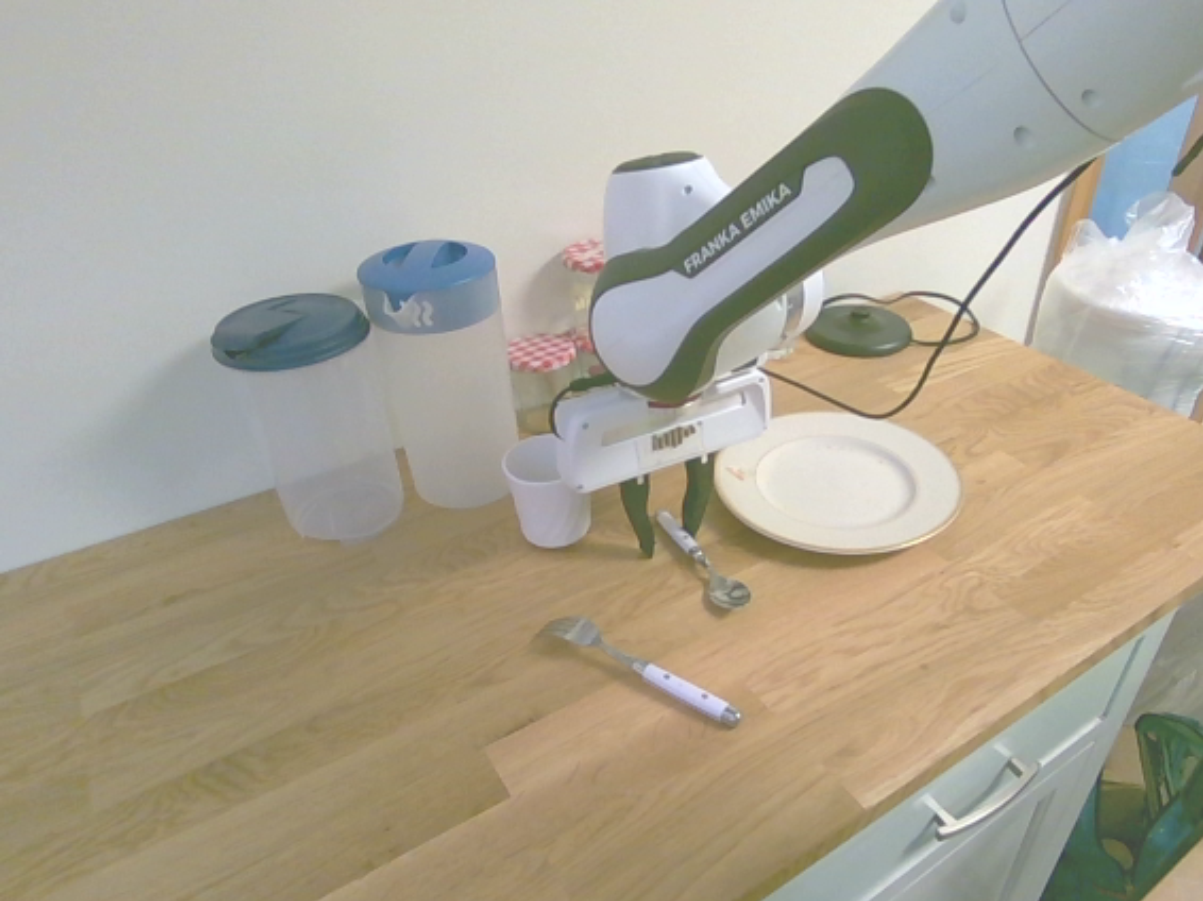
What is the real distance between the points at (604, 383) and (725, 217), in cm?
24.3
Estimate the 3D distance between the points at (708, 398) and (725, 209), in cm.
27.7
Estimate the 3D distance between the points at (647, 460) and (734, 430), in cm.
8.9
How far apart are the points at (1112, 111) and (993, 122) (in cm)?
5.0
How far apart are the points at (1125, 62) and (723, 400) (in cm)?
42.0
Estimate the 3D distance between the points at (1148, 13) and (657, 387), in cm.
30.7
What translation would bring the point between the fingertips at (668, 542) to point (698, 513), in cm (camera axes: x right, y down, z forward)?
2.8, -2.9, -1.5
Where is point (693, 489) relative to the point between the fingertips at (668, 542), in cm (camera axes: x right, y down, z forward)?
2.4, -5.0, -3.3
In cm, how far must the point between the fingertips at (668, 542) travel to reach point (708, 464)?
9.1
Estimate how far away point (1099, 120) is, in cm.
37.6
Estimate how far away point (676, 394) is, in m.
0.537
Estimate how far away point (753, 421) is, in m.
0.758
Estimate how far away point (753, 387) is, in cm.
73.4
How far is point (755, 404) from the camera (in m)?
0.748
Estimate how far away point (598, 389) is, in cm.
67.8
